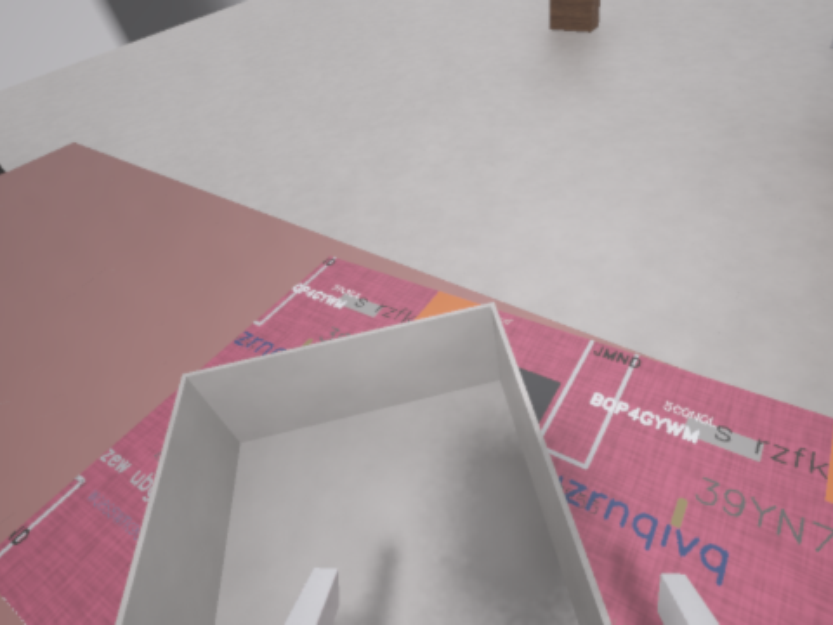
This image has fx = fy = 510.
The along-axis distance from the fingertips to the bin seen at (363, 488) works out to twenty centimetres.
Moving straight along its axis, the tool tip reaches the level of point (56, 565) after eighteen centimetres.
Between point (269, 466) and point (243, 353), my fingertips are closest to point (269, 466).
